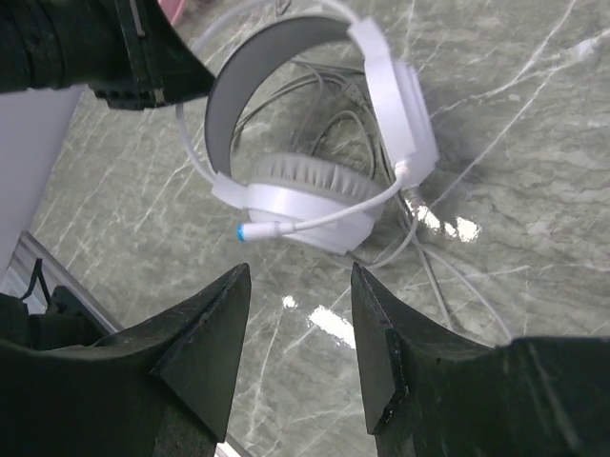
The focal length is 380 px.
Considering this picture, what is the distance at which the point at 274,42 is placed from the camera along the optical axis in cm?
31.0

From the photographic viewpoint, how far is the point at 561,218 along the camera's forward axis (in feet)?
0.870

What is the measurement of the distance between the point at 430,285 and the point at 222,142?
8.32 inches

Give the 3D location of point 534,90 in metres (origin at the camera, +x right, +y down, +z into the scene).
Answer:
(0.174, -0.106, 0.290)

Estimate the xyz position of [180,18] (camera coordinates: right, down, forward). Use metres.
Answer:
(-0.197, -0.312, 0.556)

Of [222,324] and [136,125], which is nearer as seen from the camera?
[222,324]

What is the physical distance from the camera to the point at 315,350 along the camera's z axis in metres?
0.345

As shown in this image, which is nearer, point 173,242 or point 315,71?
point 315,71

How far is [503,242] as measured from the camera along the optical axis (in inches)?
11.09

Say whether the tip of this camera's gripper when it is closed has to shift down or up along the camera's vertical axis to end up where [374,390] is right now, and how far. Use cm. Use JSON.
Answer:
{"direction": "down", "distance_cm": 2.2}

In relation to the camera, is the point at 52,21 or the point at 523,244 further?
the point at 523,244

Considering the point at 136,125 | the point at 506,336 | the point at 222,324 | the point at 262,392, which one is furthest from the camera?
the point at 136,125

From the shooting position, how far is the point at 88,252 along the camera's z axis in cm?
57.2

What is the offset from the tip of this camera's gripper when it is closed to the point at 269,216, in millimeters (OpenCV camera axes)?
(-23, -25, 97)

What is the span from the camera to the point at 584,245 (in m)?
0.255

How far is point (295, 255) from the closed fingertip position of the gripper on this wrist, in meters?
0.227

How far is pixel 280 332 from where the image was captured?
0.368m

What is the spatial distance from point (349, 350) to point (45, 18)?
320mm

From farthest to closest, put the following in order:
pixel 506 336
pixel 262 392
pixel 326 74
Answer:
pixel 326 74 → pixel 262 392 → pixel 506 336

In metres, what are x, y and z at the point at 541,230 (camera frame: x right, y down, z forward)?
(0.167, 0.003, 0.270)

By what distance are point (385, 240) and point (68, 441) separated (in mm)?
300

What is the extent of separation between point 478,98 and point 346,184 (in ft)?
0.523

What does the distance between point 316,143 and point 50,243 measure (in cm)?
53.6

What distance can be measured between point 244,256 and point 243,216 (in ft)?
0.149

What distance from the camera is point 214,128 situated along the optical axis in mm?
315

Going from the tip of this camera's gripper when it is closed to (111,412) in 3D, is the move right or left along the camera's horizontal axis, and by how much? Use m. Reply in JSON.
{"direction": "left", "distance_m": 0.025}

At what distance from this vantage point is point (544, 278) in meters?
0.264
